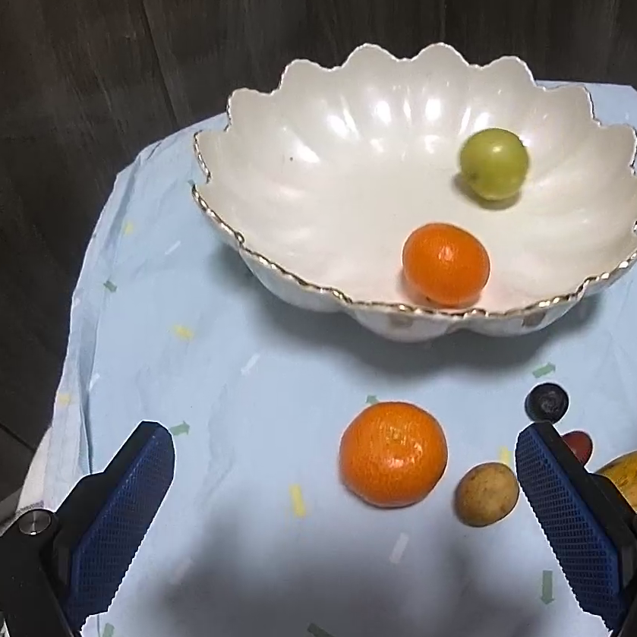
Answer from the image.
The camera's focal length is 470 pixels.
Any idea how wide the mandarin near <394, 449> is?

44 mm

the depth at the mandarin near <394, 449>?

175 mm

I need to know which of the yellow-green round fruit near <495, 161> and the scalloped white bowl near <322, 171> is farther from the camera.

the scalloped white bowl

